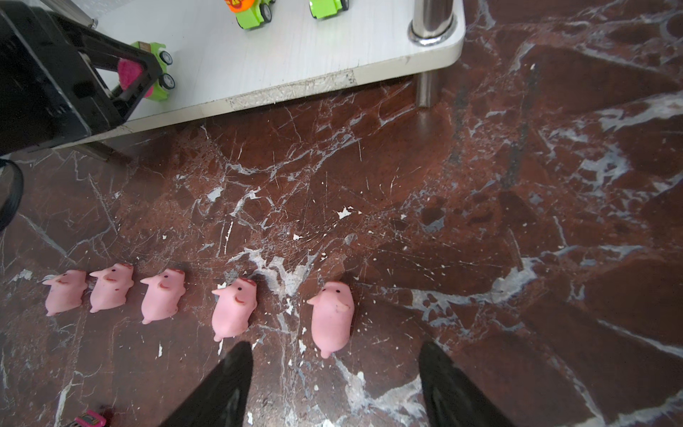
Q1. When you look at this picture and think about how far things are from the camera, which would you say is nearer, point (537, 334) or point (171, 64)?
A1. Point (537, 334).

Q2. What's the range from the camera to point (62, 34)?
A2. About 5.9 inches.

Q3. I want to know how far point (184, 281) is from the camera.
A3. About 10.1 inches.

Q4. Tell me which of point (302, 162) and point (560, 228) sits nearer to the lens.
A4. Point (560, 228).

Q5. Can you tell how far point (342, 327) is from the camera?
A5. About 6.8 inches.

